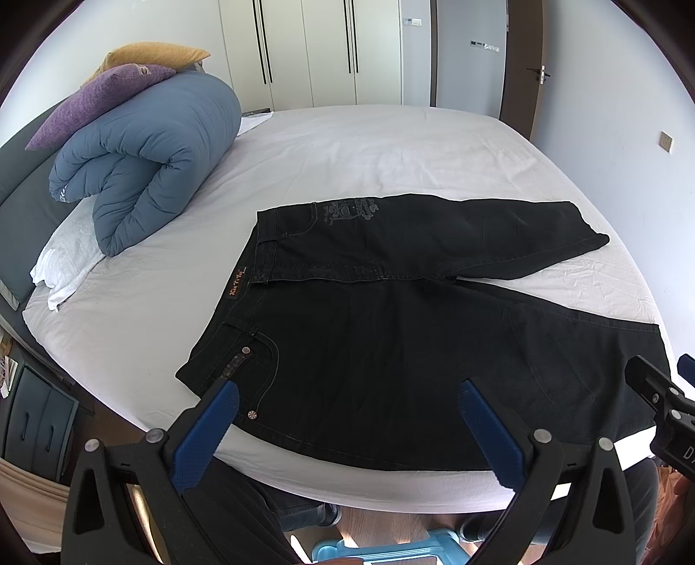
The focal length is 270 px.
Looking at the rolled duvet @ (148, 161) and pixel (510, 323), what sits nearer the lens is pixel (510, 323).
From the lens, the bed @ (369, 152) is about 0.721 metres away.
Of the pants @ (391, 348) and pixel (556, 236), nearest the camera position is the pants @ (391, 348).
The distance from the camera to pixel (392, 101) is 2.139 metres.
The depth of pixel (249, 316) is 0.344 metres.
